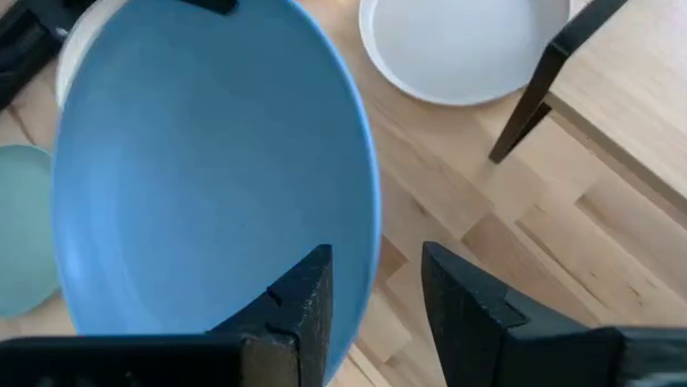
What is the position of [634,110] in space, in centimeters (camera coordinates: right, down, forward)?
(14.3, -4.1, 17.7)

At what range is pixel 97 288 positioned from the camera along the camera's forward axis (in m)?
0.196

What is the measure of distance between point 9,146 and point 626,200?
629 millimetres

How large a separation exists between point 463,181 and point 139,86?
26.2 cm

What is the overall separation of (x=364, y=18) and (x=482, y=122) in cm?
15.1

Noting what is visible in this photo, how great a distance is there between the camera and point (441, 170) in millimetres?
335

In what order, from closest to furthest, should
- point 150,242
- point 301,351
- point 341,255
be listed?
point 301,351
point 341,255
point 150,242

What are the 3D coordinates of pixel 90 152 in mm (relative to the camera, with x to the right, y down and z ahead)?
(-141, -23, 201)

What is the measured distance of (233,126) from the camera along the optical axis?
0.564ft

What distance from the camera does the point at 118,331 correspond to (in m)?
0.189

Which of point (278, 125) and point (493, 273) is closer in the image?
point (278, 125)

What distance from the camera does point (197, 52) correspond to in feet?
0.566

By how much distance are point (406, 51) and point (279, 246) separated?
0.269 meters

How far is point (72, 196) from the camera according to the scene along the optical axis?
201 millimetres

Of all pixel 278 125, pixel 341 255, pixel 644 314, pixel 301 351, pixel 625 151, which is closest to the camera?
pixel 301 351

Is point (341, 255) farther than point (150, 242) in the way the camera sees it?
No

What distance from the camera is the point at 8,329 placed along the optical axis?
39.1 cm

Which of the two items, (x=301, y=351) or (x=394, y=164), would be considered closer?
(x=301, y=351)

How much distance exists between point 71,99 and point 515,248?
0.334m

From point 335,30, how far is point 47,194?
1.187 ft

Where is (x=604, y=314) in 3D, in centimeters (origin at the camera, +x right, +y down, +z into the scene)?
(21.5, 10.0, 29.6)

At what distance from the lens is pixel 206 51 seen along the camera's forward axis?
0.170m

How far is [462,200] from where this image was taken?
0.328m
